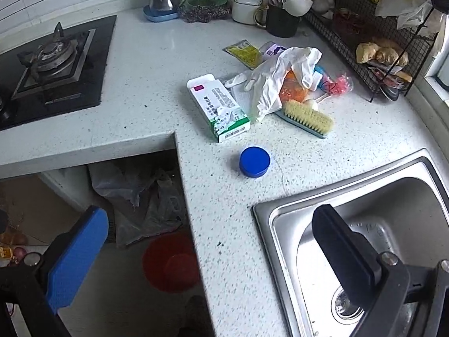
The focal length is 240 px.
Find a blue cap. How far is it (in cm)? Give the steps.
Location: (254, 160)
Edge pixels: (239, 155), (267, 169)
Span in pixels = √((267 - 239)² + (169 - 155)²) = 31 px
True span ≈ 4.5 cm
Distance from the camera = focal length × true span / span in pixels = 240 × 4.5 / 31 = 34.8 cm
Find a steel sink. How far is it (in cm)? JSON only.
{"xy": [388, 223], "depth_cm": 43.1}
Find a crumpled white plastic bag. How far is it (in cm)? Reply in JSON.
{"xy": [275, 80], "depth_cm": 38.7}
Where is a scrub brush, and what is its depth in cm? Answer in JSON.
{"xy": [309, 116], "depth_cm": 38.0}
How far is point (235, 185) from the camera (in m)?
0.334
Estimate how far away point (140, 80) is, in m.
0.474
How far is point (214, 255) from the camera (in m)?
0.274
